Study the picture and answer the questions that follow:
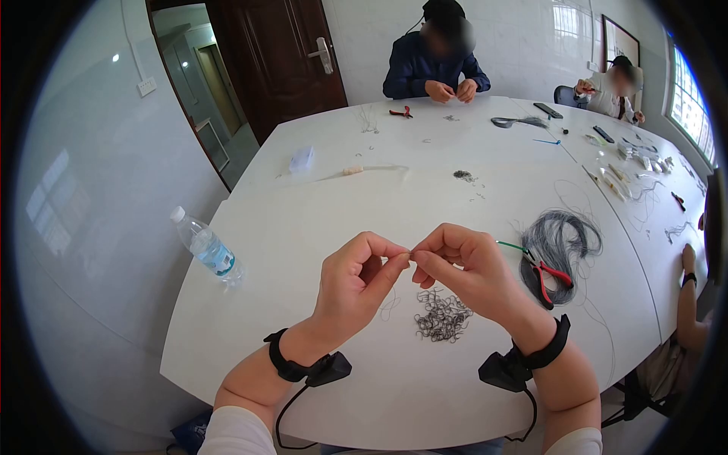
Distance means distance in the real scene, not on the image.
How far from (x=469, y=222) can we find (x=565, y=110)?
1.028 metres

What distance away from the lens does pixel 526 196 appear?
17.59 inches

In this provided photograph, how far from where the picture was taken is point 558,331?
158 millimetres

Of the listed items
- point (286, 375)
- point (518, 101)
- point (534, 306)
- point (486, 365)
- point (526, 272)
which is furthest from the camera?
point (518, 101)

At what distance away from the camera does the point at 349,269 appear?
20.2 cm

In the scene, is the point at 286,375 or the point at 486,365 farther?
the point at 286,375

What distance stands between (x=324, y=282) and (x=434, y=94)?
2.819ft

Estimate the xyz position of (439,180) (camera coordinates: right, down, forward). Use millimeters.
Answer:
(166, -111, 526)

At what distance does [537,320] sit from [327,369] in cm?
24.0

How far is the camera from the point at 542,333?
0.523 feet

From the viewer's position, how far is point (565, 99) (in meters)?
1.054

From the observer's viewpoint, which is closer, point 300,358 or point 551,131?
point 300,358

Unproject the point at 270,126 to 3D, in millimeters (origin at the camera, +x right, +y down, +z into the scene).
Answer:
(-781, -795, 1588)

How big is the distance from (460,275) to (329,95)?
1690 mm

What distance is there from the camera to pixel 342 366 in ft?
0.827

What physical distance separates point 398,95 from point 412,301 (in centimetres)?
90.8

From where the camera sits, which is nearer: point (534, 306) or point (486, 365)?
point (534, 306)

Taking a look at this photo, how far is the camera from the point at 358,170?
0.617 m

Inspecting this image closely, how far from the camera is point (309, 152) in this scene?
0.730m

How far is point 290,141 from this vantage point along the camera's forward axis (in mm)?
825

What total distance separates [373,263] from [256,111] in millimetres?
1816

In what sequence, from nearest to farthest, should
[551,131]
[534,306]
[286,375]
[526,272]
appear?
[534,306] < [286,375] < [526,272] < [551,131]

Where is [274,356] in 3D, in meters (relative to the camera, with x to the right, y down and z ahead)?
(-0.109, 0.148, 0.222)
